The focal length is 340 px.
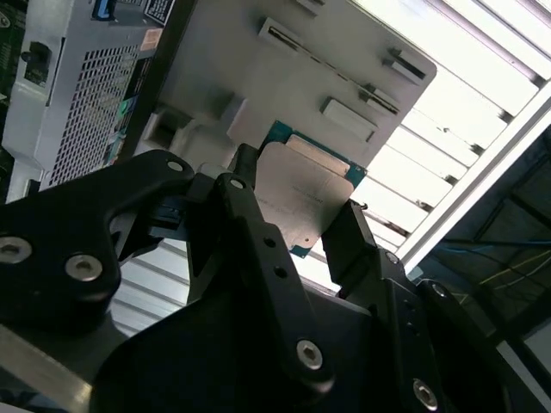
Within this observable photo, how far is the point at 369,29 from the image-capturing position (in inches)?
11.71

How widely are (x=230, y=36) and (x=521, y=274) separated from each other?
1.596 m

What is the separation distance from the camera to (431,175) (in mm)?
367

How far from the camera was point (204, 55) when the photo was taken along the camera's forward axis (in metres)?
0.306

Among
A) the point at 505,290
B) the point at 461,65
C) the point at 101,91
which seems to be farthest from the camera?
the point at 505,290

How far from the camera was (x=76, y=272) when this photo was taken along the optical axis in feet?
0.196

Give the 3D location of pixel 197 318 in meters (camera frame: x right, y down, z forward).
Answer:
(-0.015, 0.023, 0.068)

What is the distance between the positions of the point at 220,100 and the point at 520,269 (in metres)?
1.555

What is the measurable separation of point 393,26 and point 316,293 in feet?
0.969

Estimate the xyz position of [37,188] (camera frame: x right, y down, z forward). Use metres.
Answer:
(-0.145, -0.010, 0.207)

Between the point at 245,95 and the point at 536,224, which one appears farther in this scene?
the point at 536,224

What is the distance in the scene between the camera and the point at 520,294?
1459mm

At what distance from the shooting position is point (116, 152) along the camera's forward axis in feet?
1.080

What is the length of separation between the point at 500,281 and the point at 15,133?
66.73 inches

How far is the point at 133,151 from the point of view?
0.336m

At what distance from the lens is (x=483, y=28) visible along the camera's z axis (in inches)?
11.88

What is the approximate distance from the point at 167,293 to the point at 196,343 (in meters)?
0.412

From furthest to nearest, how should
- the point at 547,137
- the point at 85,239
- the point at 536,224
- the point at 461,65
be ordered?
1. the point at 536,224
2. the point at 547,137
3. the point at 461,65
4. the point at 85,239

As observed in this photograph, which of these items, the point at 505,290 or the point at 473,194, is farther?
the point at 505,290

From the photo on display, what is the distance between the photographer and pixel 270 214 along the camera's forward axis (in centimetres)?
14.7

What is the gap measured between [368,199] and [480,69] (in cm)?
16.3

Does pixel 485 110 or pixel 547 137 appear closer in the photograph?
pixel 485 110

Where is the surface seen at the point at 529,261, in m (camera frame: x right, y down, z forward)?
(1.036, 0.230, 1.369)
